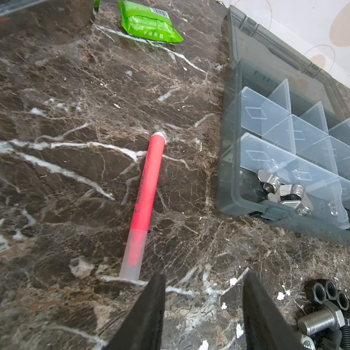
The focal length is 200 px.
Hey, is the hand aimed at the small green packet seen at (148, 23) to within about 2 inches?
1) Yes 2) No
2)
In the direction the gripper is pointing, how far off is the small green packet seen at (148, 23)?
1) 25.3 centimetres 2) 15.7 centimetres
1)
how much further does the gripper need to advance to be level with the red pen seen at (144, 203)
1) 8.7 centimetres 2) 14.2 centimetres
1)
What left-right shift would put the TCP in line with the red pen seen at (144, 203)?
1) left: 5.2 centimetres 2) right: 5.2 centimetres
1)
